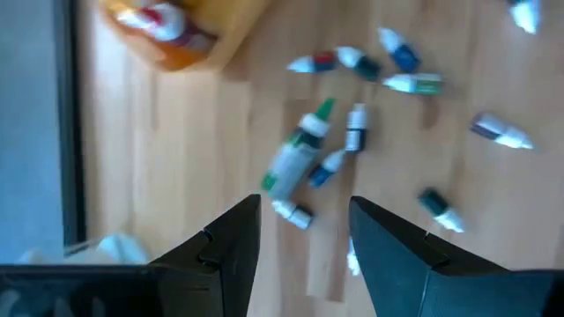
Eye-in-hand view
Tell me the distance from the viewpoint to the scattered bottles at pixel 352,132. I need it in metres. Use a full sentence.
Looking through the camera, the scattered bottles at pixel 352,132 is about 0.288 m away.
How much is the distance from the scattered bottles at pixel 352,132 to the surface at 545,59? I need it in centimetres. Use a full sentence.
Measured point to point, the scattered bottles at pixel 352,132 and the surface at 545,59 are 17.3 cm apart.
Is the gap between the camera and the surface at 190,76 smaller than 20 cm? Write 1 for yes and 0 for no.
0
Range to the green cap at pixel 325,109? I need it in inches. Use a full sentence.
The camera is separated from the green cap at pixel 325,109 by 11.5 in.
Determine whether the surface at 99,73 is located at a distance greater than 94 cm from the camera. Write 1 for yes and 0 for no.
0
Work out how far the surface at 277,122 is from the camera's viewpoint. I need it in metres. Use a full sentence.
The surface at 277,122 has a depth from the camera of 0.331 m.
